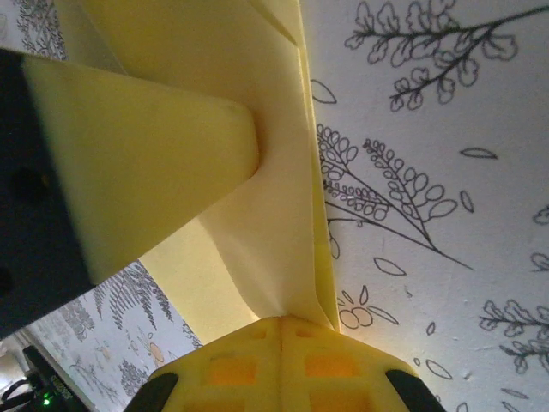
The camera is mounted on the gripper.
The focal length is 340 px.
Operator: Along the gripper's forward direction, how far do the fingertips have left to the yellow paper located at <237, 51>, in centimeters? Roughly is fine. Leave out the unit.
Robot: 1
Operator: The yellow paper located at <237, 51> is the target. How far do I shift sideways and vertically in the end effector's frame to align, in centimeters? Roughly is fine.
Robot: left 1 and up 7
